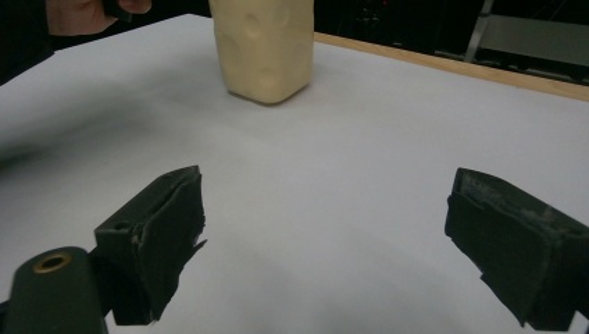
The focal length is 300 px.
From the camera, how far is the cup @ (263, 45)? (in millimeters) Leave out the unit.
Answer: 273
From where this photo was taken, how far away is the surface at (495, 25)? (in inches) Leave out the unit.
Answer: 54.8
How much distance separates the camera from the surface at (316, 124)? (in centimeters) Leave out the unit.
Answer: 29.3
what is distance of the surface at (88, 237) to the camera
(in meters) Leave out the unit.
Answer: 0.198
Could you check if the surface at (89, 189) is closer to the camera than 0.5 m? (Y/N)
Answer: Y.
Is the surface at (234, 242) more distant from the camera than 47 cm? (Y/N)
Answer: N.
